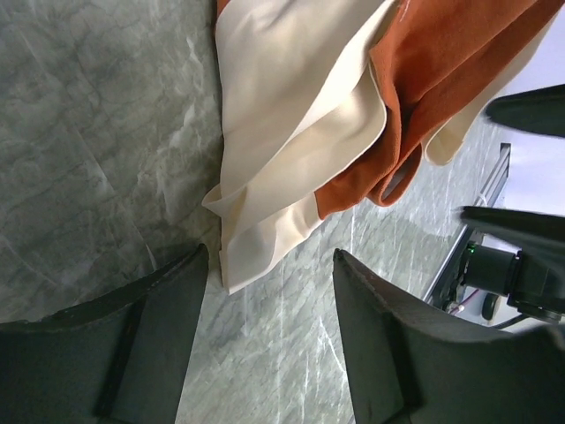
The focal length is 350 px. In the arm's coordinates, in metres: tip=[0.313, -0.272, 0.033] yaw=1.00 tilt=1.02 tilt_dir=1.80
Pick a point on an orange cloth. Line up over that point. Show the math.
Orange cloth: at (442, 49)
Where the gripper would land: (230, 243)
Offset right in the image ≈ 0.019 m
Offset up in the image ≈ 0.078 m
Image right, in the arm's axes = (cos(yaw), sin(yaw)) = (cos(1.00), sin(1.00)) = (0.540, 0.841)
Image up, in the arm's axes = (-sin(yaw), cos(yaw)) = (-0.841, 0.540)
Move = offset right * image right + offset up * image up = 0.019 * (0.540, 0.841) + 0.078 * (-0.841, 0.540) = (-0.055, 0.058) m
Goal = tip + move = (0.313, -0.272) + (-0.055, 0.058) = (0.258, -0.214) m
Length of the move = sqrt((-0.055)^2 + 0.058^2) = 0.080 m
Lined up before the move (within 0.02 m)? 0.080 >= 0.02, so no
